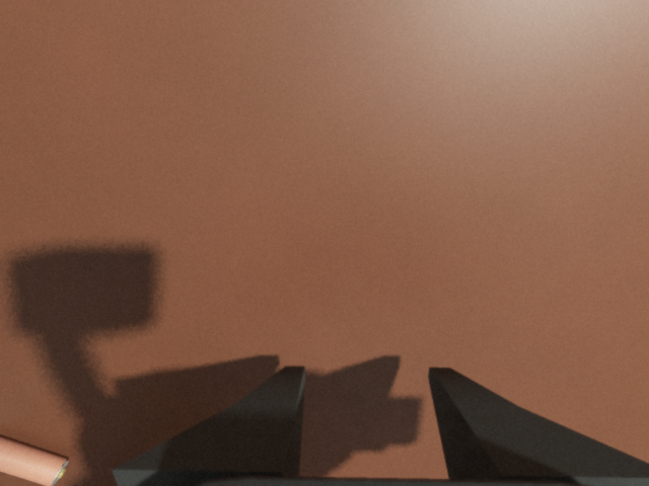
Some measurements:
> Find the distance between the battery at (x=30, y=463) and the camera.
a: 26.1 centimetres b: 4.3 centimetres c: 14.3 centimetres d: 7.8 centimetres
c
> Find the distance between the spot at (x=104, y=254) and the camera.
a: 32.6 centimetres b: 11.6 centimetres c: 19.4 centimetres d: 6.9 centimetres
b
> Find the distance between the spot at (x=560, y=397) and the camera.
a: 126.0 centimetres b: 13.6 centimetres c: 60.0 centimetres d: 28.6 centimetres
b
> Find the distance between the spot at (x=611, y=67) and the camera.
a: 16.5 centimetres b: 9.3 centimetres
b
> Find the distance between the spot at (x=501, y=469) and the camera.
a: 10.3 centimetres b: 6.3 centimetres c: 3.9 centimetres
b
> Find the distance between the spot at (x=102, y=225) and the camera.
a: 71.3 centimetres b: 11.2 centimetres c: 20.7 centimetres d: 38.5 centimetres
b
> Between the spot at (x=542, y=265) and the spot at (x=419, y=389), what's closest to the camera?
a: the spot at (x=419, y=389) b: the spot at (x=542, y=265)
b
> Say how far the battery at (x=30, y=463) is from the spot at (x=104, y=254).
a: 10.0 centimetres b: 4.8 centimetres
a
